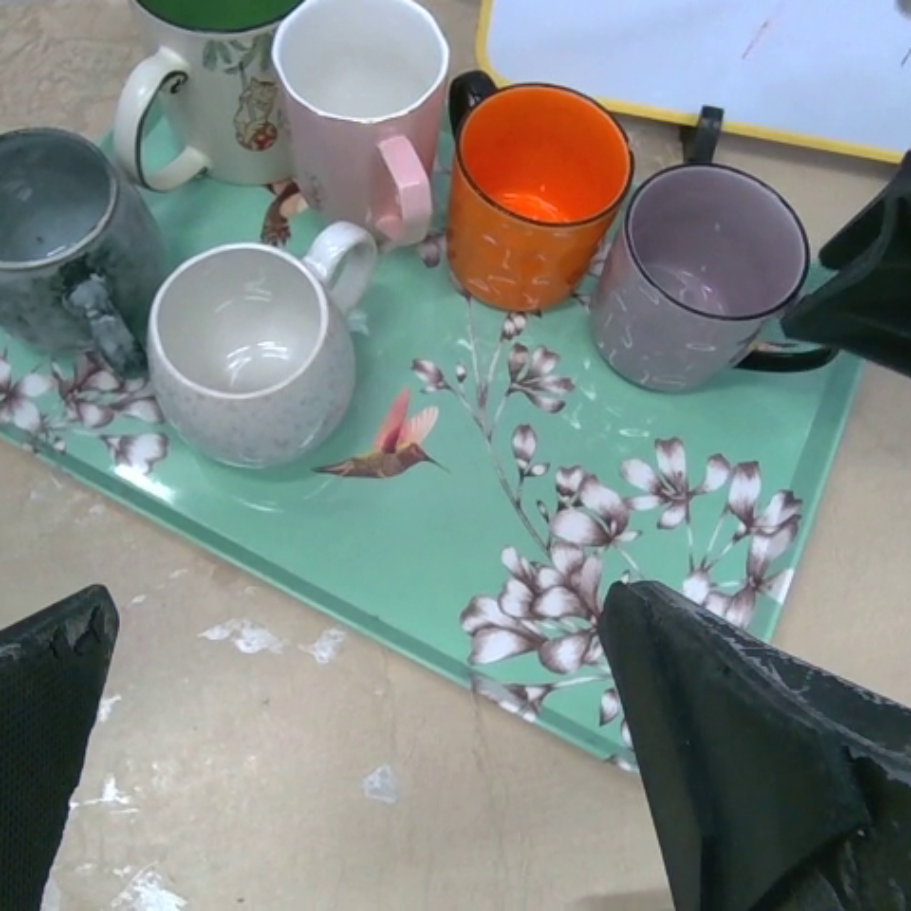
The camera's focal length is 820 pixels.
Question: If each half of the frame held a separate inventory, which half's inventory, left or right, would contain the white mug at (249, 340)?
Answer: left

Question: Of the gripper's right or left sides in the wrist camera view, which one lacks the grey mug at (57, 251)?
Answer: right

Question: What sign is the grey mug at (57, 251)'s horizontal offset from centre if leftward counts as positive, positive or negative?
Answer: positive

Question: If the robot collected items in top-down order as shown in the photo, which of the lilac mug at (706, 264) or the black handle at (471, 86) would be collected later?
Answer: the lilac mug

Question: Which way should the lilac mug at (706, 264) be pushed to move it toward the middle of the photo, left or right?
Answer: left

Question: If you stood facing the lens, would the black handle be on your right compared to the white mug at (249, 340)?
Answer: no

